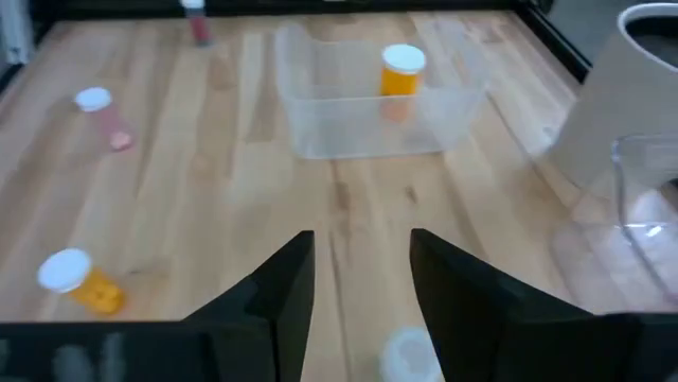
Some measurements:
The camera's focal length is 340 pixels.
Relative to the camera, point column 595, row 204 sits at a depth of 33.1 cm.
Of point column 178, row 310 and point column 92, row 53, the one sitting further away is point column 92, row 53.
Of point column 201, row 172 and point column 542, row 66, the camera is farther from point column 542, row 66.
From the viewpoint of this photo, point column 204, row 22 is 46.7 cm away.
